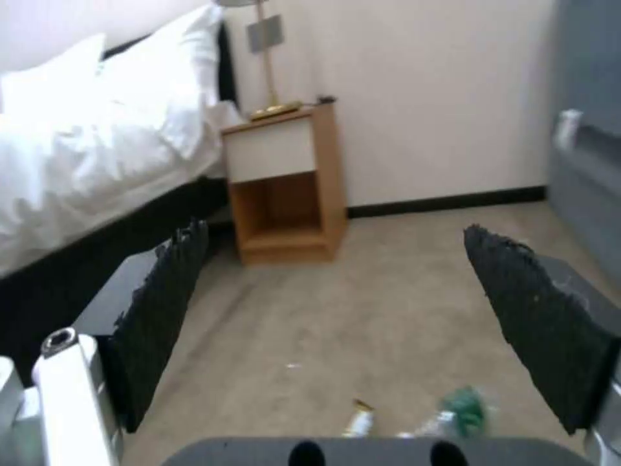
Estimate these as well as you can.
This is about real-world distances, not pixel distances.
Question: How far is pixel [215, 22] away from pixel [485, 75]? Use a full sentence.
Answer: In the real scene, pixel [215, 22] and pixel [485, 75] are separated by 47.4 inches, point to point.

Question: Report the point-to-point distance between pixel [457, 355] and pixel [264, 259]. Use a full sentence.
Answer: The 3D distance between pixel [457, 355] and pixel [264, 259] comes to 32.6 inches.

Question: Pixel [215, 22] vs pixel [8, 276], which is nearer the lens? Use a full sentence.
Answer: Out of pixel [215, 22] and pixel [8, 276], closest to the camera is pixel [8, 276].

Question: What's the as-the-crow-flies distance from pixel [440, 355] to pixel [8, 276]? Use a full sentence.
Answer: Pixel [440, 355] and pixel [8, 276] are 37.3 inches apart.

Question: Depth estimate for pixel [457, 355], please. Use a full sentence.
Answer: Pixel [457, 355] appears at a camera distance of 28.5 inches.

